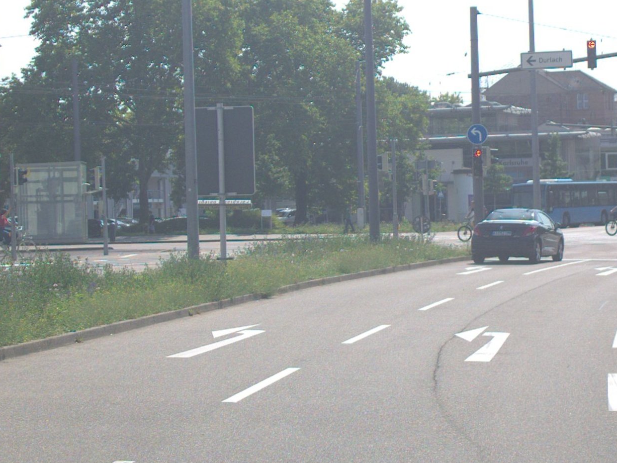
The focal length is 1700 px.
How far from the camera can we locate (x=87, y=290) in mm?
23073

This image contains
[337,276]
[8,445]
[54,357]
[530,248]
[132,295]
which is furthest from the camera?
[530,248]

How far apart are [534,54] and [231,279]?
25779mm

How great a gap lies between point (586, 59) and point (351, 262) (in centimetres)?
1738

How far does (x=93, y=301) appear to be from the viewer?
72.4 feet

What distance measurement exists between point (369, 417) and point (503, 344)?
6.63 m

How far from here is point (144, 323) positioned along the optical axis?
21.2 meters

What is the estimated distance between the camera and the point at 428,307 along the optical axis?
2534 centimetres

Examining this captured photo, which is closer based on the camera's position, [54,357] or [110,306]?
[54,357]

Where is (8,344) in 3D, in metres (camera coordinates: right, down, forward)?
(-2.99, 1.12, 17.01)

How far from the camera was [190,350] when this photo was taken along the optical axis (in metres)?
18.2

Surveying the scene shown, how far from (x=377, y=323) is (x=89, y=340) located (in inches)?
185

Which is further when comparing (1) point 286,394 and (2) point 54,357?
(2) point 54,357

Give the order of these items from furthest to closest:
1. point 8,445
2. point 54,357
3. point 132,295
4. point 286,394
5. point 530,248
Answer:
point 530,248 → point 132,295 → point 54,357 → point 286,394 → point 8,445

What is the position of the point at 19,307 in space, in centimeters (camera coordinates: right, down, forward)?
(-311, 80, 1830)

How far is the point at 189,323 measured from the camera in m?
22.3

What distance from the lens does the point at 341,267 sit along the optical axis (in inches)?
1356

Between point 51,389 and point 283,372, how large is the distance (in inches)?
101

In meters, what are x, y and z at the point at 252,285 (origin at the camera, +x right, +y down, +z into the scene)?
(-0.87, 0.83, 26.46)

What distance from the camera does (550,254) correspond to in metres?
42.6

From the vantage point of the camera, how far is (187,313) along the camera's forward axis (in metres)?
23.0

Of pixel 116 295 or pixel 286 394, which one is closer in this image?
pixel 286 394

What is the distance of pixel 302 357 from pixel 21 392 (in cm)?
405
